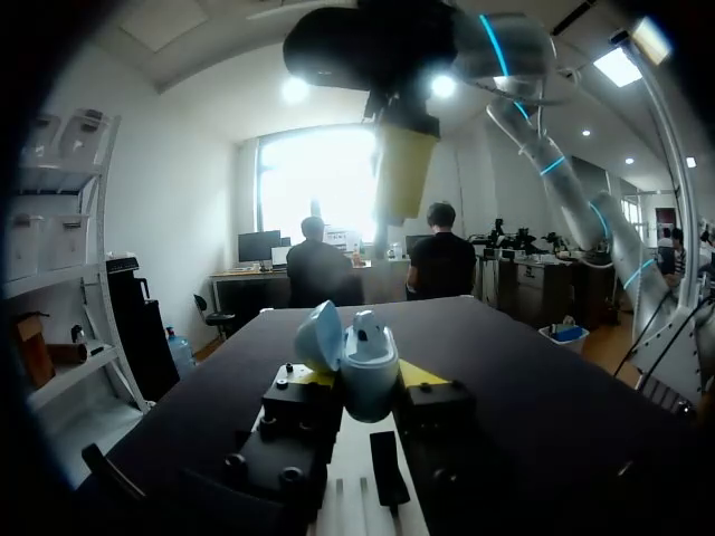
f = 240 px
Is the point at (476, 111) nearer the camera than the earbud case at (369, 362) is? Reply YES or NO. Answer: NO
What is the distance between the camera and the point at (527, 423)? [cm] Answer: About 16.9cm.
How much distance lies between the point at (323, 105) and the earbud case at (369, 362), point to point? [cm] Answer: ~278.4cm
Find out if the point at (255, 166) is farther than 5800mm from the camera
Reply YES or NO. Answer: NO
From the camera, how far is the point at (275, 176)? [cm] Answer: Depth: 267.8cm.
